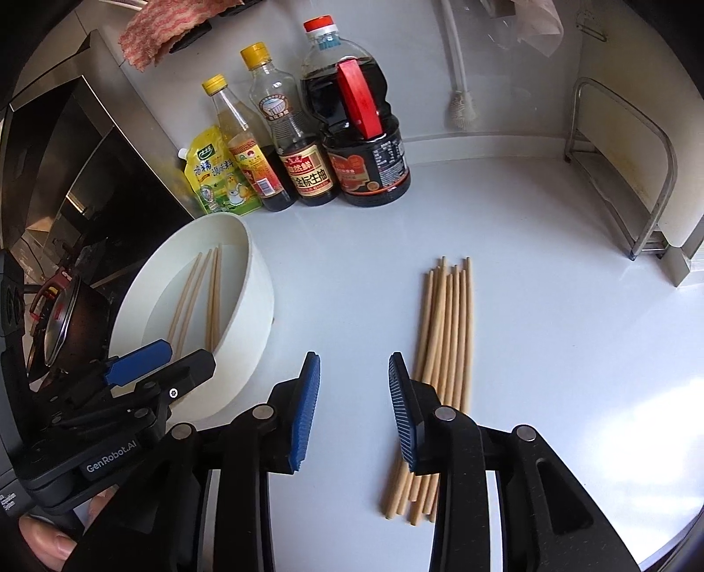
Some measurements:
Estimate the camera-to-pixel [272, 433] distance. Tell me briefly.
The depth is 72 millimetres.

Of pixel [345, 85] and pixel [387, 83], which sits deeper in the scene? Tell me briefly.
Probably pixel [387, 83].

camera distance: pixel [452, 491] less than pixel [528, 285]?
Yes

